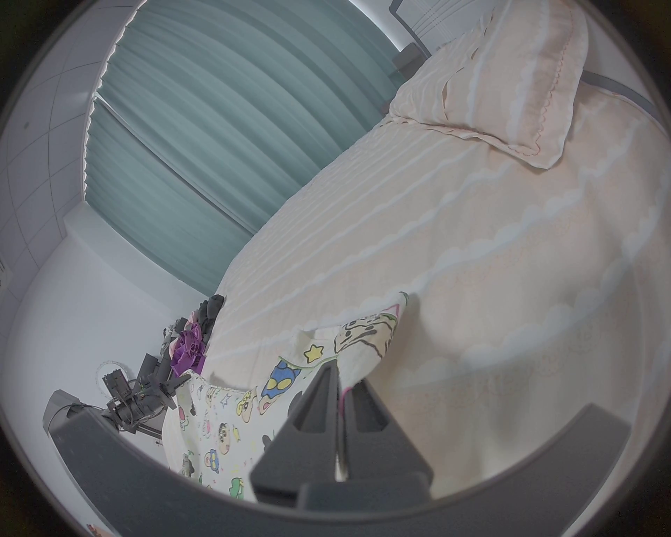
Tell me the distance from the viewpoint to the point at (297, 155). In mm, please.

1124 mm.

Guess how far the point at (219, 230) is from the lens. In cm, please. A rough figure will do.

155 cm.

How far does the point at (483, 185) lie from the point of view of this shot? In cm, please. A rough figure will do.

14 cm.

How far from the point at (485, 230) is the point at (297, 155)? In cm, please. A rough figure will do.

131 cm.

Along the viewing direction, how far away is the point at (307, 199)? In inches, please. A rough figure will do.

27 in.

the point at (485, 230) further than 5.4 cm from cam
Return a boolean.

True

